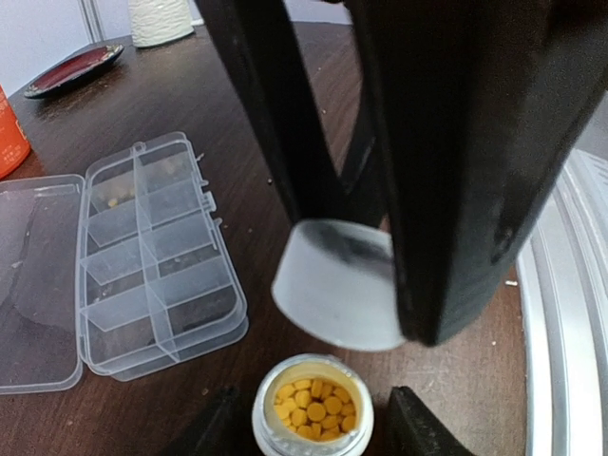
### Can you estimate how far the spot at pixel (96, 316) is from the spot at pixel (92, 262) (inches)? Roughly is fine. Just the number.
1

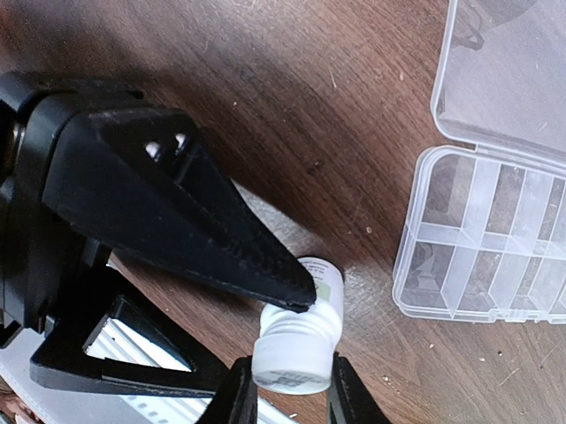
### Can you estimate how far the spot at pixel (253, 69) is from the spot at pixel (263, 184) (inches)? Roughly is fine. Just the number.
2

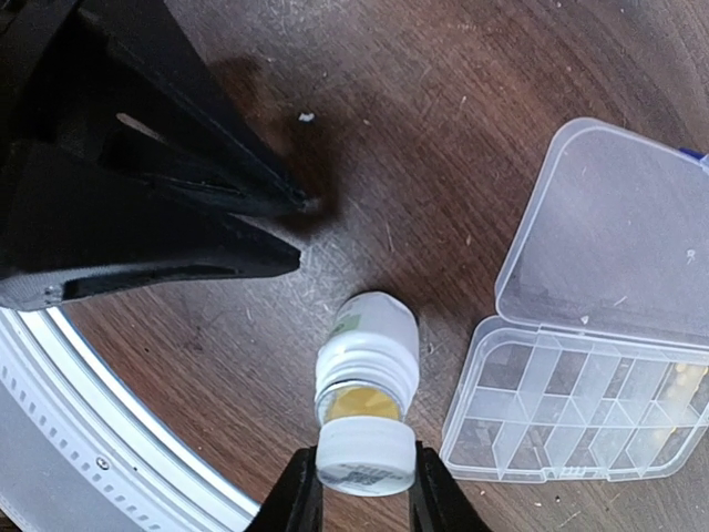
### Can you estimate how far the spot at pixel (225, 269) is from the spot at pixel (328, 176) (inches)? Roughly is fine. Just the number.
2

